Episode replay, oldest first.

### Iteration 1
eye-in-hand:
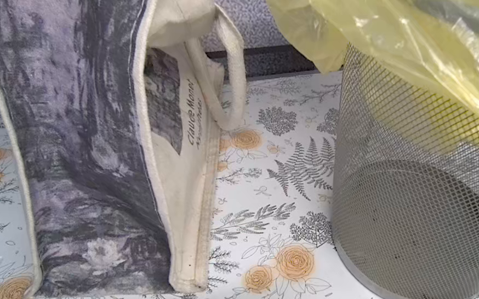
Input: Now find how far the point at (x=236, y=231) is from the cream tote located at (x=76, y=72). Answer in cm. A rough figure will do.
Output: 20 centimeters
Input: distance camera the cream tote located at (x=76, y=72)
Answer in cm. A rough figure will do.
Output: 30 centimeters
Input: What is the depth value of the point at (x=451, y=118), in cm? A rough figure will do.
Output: 19 centimeters

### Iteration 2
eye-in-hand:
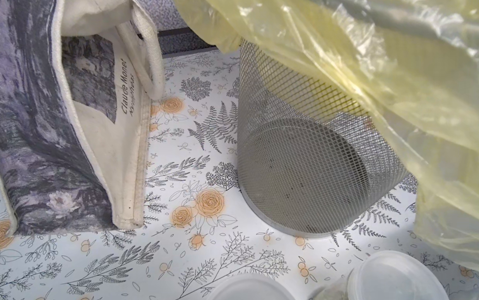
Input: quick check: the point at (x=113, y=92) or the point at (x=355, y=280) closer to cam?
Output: the point at (x=355, y=280)
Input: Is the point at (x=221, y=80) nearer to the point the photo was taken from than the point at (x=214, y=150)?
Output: no

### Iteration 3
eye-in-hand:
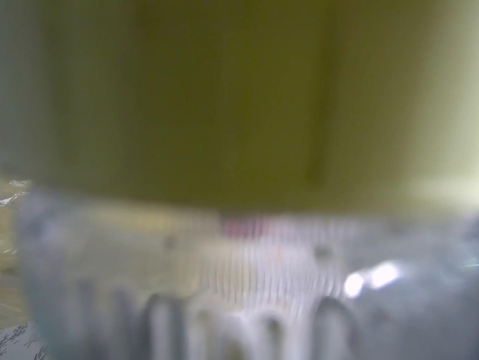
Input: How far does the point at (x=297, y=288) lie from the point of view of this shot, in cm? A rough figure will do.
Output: 9 centimeters
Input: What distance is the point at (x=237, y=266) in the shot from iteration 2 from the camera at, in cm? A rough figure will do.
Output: 31 centimeters
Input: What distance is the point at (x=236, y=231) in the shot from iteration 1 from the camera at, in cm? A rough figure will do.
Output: 41 centimeters
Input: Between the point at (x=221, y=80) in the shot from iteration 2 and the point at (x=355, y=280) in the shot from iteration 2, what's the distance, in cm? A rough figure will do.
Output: 41 centimeters
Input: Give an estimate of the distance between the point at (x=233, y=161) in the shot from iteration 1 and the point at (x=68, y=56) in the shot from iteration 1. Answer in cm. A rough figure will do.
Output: 23 centimeters
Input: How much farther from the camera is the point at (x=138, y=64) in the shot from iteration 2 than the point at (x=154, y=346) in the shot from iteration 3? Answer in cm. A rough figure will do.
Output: 35 centimeters
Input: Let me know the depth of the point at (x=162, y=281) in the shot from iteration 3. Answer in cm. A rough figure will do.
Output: 9 centimeters
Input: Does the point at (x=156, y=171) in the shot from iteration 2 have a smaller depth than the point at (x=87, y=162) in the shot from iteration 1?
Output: no
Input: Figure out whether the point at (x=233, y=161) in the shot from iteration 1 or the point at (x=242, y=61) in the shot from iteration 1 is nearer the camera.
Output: the point at (x=242, y=61) in the shot from iteration 1
